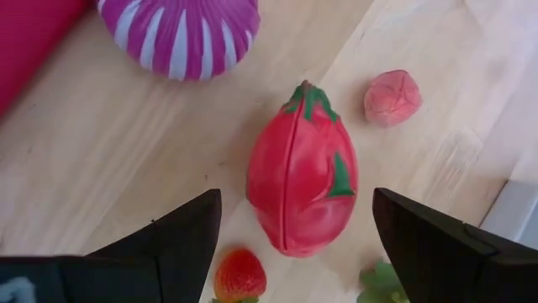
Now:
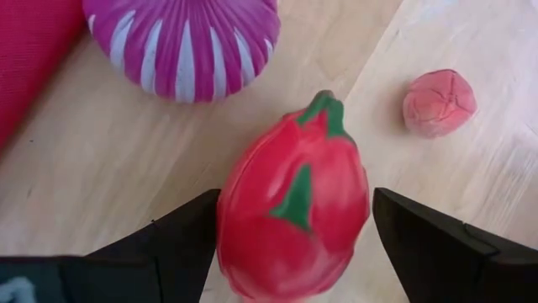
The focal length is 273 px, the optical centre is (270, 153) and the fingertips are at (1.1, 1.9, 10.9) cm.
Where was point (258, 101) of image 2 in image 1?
[238, 84]
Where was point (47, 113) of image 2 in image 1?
[49, 81]
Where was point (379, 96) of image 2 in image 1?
[344, 89]
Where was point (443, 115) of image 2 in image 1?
[394, 108]
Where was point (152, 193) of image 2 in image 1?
[142, 157]
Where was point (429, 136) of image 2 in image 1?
[383, 126]
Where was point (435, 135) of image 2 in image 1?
[388, 124]
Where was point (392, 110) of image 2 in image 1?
[354, 102]
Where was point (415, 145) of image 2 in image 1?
[373, 133]
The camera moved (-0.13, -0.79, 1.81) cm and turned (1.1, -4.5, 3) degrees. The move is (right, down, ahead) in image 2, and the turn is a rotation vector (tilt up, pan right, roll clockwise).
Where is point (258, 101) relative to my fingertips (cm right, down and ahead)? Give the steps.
Same point in image 1: (238, 84)
Lens distortion: small
Corrected for the turn = (238, 84) rotated by (-1.1, 4.5, -3) degrees = (256, 91)
Disparity in y = 91 - 101 = -10 px
Pixels from centre = 91 - 153 = -62 px
Depth = (focal length * move down - pixels from centre * move ahead) / disparity = (273 * (-0.79) - (-62) * 1.81) / (-10) = (-215.67 - (-112.22)) / (-10) = -103.45 / (-10) = 10.3 cm
Right of the camera = (x - centre x) * depth / focal length = (258 - 270) * 10.3 / 273 = -0.5 cm
Down from the camera = (y - centre y) * depth / focal length = (101 - 153) * 10.3 / 273 = -2.0 cm
From the fingertips = (right, down, depth) - fingertips = (-0.5, -2.0, 10.3) - (1.1, 1.9, 10.9) = (-1.6, -3.9, -0.6) cm
Is that point where the fingertips would close? no
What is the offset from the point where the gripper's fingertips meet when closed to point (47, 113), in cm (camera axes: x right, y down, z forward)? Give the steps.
Same point in image 1: (49, 81)
Lens distortion: small
Corrected for the turn = (49, 81) rotated by (-1.1, 4.5, -3) degrees = (80, 101)
Disparity in x = 80 - 47 = 33 px
Pixels from centre = 80 - 270 = -190 px
Depth = (focal length * move right - pixels from centre * move ahead) / disparity = (273 * (-0.13) - (-190) * 1.81) / 33 = (-35.49 - (-343.9)) / 33 = 308.41 / 33 = 9.3 cm
Right of the camera = (x - centre x) * depth / focal length = (47 - 270) * 9.3 / 273 = -7.6 cm
Down from the camera = (y - centre y) * depth / focal length = (113 - 153) * 9.3 / 273 = -1.4 cm
From the fingertips = (right, down, depth) - fingertips = (-7.6, -1.4, 9.3) - (1.1, 1.9, 10.9) = (-8.7, -3.3, -1.6) cm
Is that point where the fingertips would close? no
